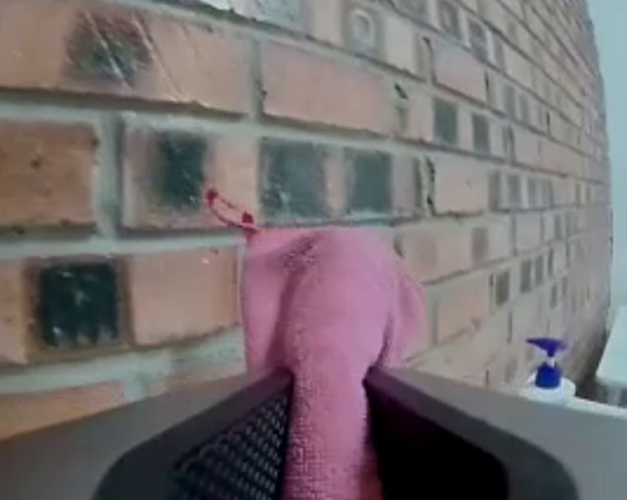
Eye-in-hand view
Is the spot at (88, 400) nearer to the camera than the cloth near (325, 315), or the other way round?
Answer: the cloth near (325, 315)
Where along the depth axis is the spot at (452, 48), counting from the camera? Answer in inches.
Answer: 12.3 in
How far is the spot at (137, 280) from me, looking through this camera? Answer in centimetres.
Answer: 16.0 cm
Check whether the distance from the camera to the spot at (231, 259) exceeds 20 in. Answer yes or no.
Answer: no
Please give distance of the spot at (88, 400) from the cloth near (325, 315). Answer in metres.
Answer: 0.130 m
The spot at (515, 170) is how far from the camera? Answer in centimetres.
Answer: 42.1 cm
